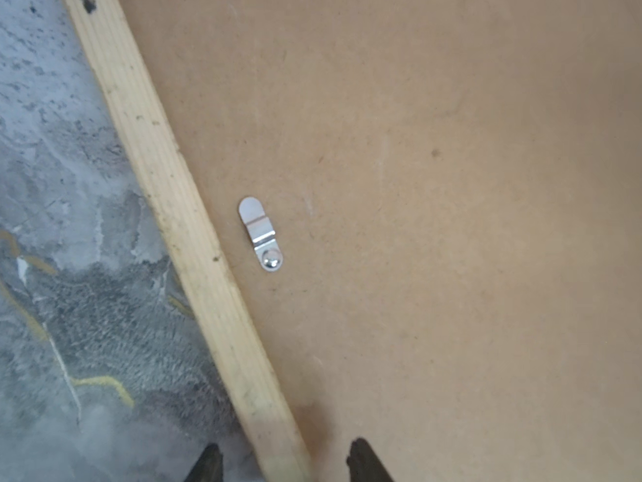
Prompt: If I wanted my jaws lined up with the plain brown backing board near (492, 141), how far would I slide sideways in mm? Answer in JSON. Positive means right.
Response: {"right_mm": 86}

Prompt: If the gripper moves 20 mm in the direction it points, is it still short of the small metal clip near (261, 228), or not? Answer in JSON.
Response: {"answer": true}

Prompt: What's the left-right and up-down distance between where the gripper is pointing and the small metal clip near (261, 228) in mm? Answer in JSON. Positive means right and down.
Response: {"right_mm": -7, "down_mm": -50}

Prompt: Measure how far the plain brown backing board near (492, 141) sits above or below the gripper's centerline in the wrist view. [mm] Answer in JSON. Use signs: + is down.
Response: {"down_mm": -72}

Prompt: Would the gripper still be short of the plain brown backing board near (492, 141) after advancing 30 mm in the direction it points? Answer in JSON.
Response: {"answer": true}

